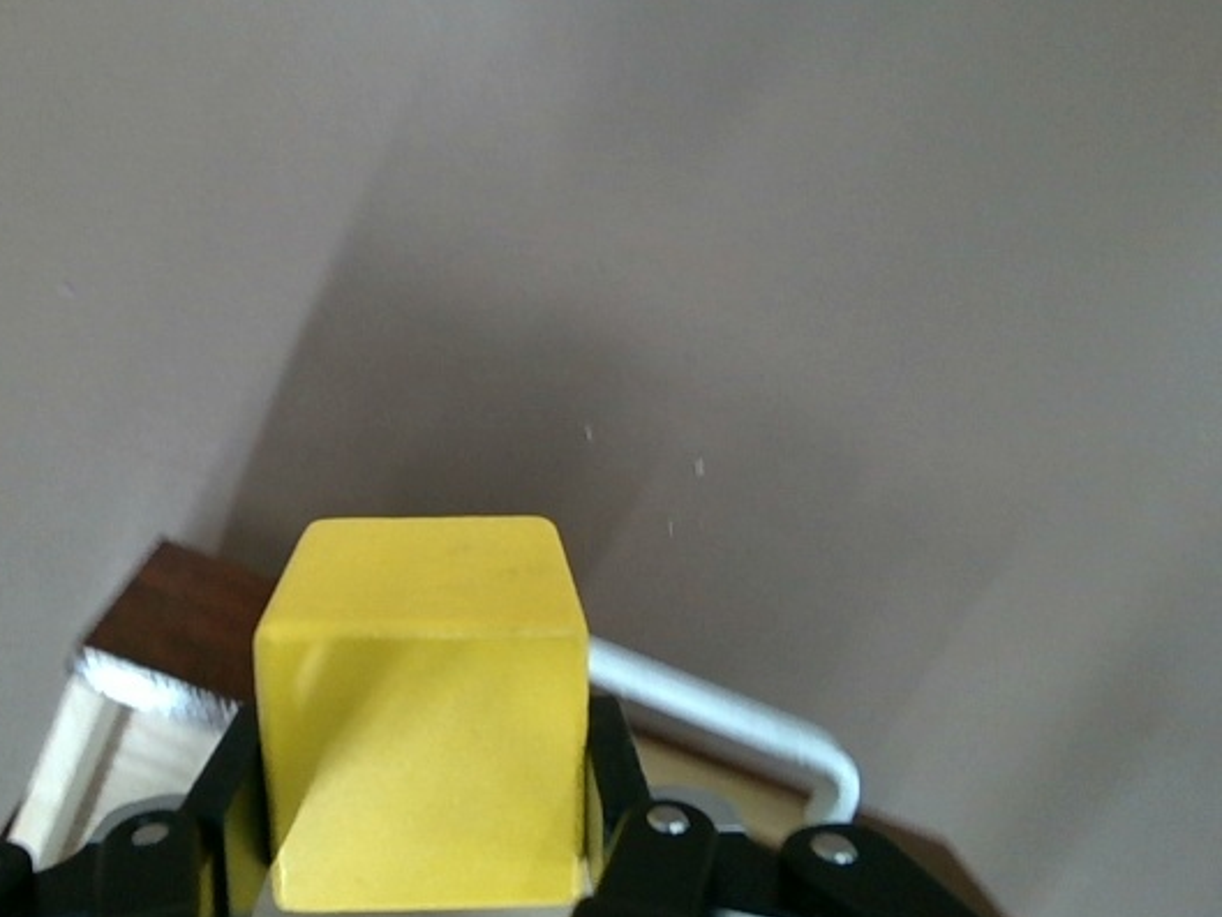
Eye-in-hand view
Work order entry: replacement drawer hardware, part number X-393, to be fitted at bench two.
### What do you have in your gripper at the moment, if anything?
A yellow block

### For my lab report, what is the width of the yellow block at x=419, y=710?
roughly 5.0 centimeters

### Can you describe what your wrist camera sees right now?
A yellow block with rounded edges is held between two black gripper fingers at the bottom of the view. Behind it is a wooden object with a dark brown top and a pale interior, along with a white bar-shaped handle. The rest of the view is a plain grey-brown surface with soft shadows and a few tiny light specks.

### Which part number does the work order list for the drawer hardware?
X-393

